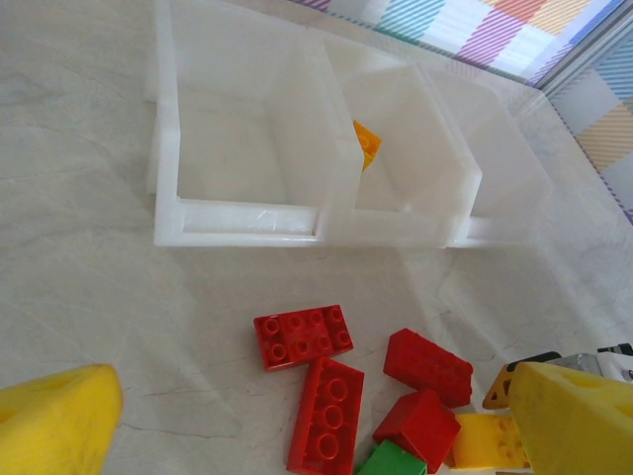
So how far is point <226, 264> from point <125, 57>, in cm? 20.4 cm
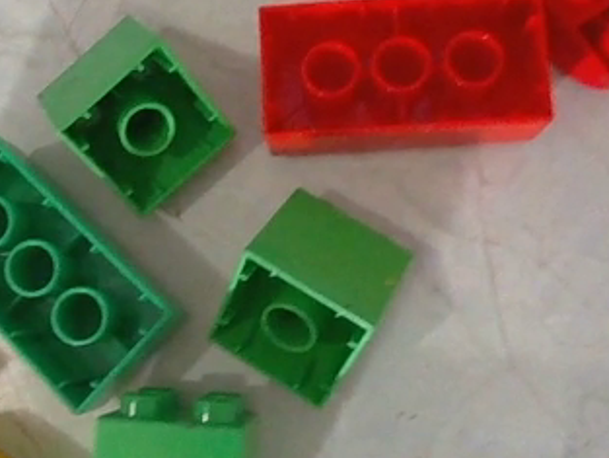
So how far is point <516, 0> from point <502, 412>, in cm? 9.5 cm
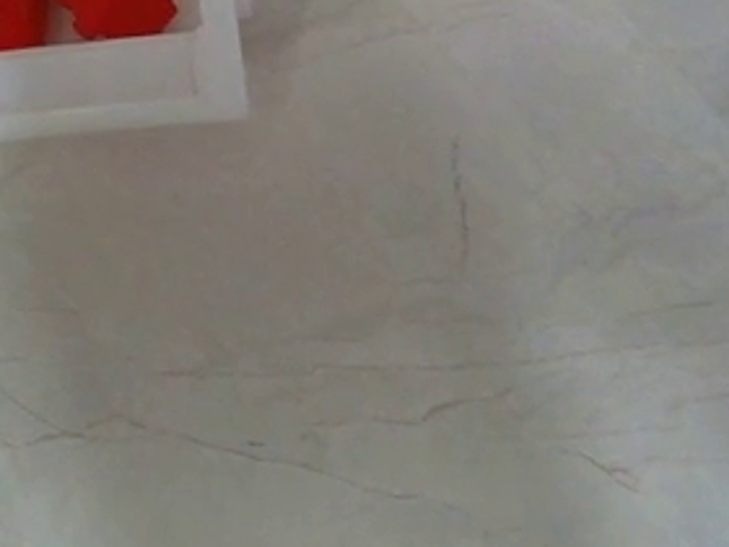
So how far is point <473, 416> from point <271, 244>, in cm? 8.0 cm
